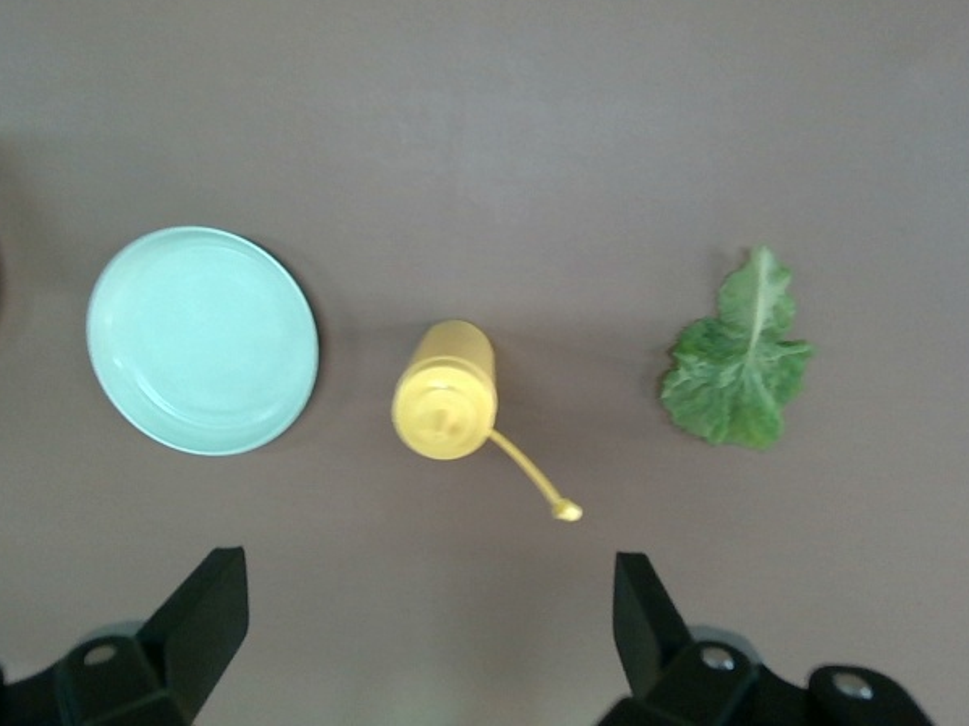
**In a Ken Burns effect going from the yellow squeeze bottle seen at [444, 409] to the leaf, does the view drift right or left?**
right

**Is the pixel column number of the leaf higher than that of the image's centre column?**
yes

